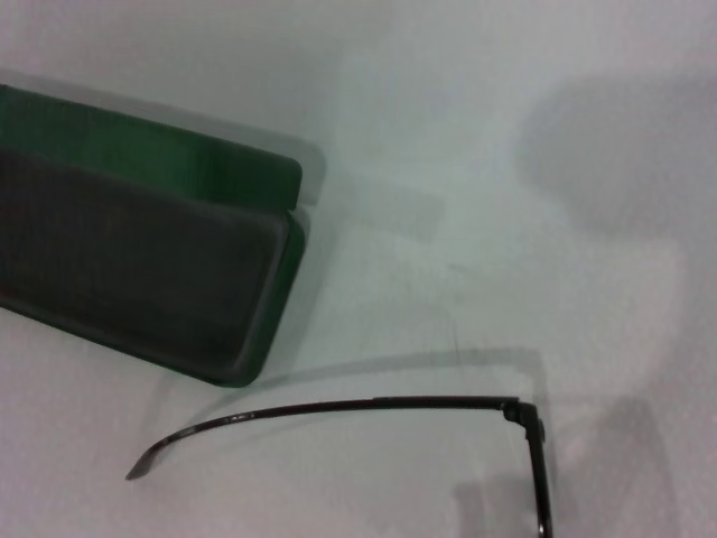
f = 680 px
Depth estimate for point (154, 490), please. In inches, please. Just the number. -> 9.7
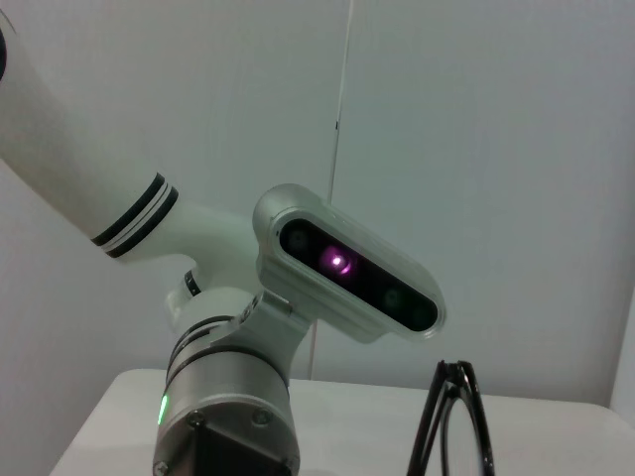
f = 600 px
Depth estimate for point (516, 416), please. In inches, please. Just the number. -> 27.7
